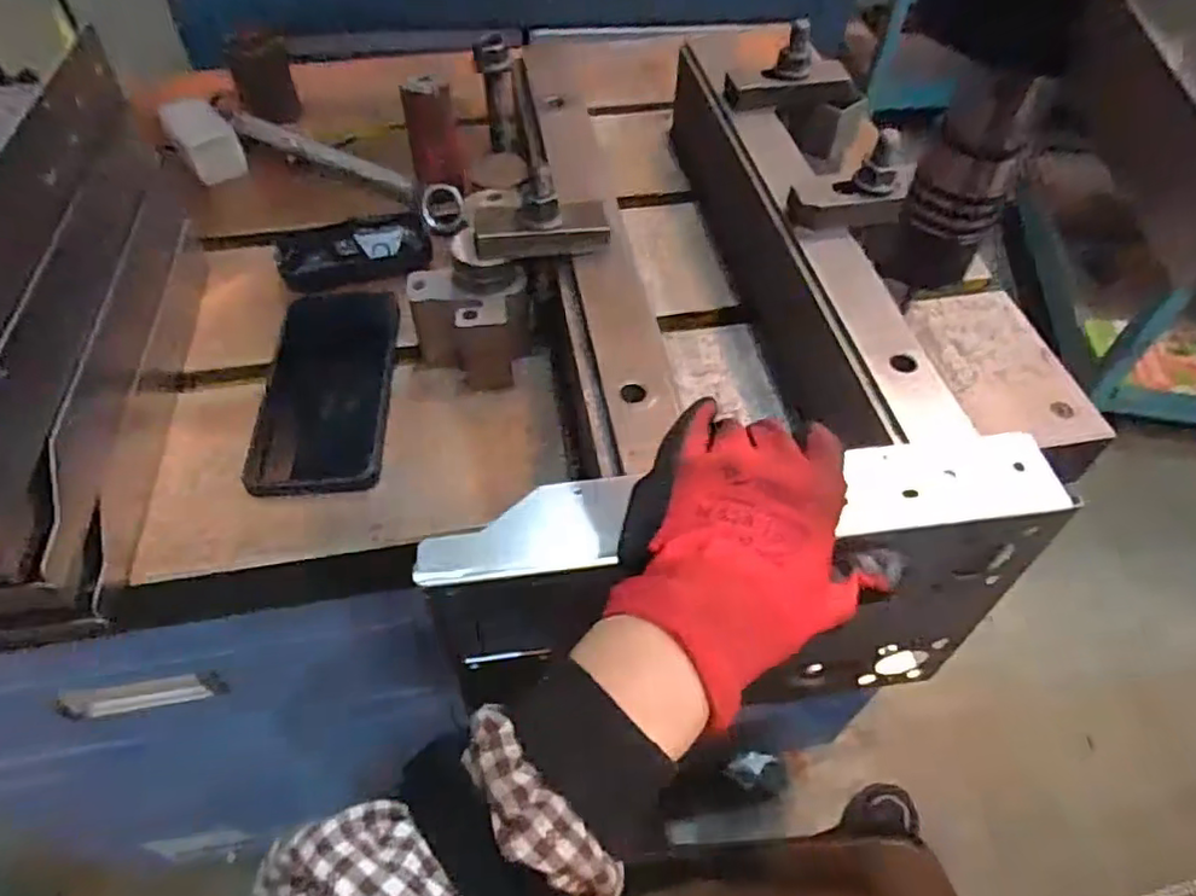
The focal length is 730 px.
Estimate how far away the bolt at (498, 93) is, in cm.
52.7
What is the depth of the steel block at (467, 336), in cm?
48.2
